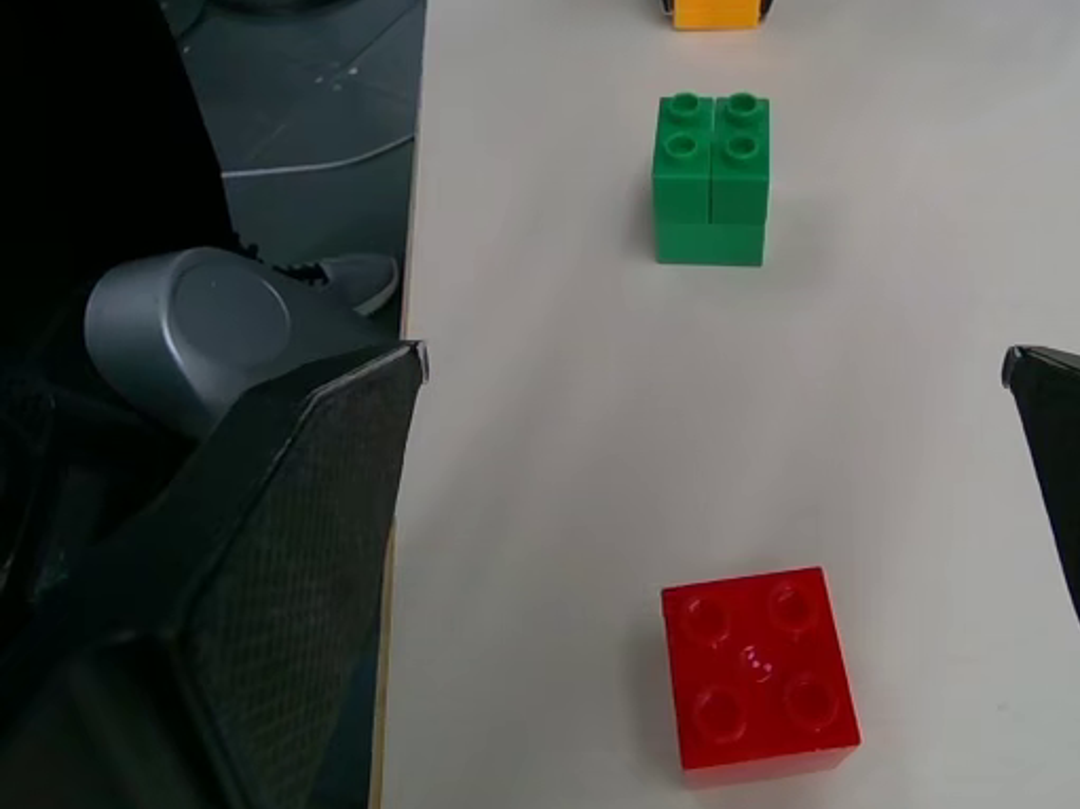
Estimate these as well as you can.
Width of the red cube please. (Unit: inches) Tell me briefly.
Answer: The real width of the red cube is roughly 1.2 inches.
Camera distance of the red cube (inches)? Tell me briefly.
Answer: From the viewpoint of this photo, the red cube is 5.7 inches away.
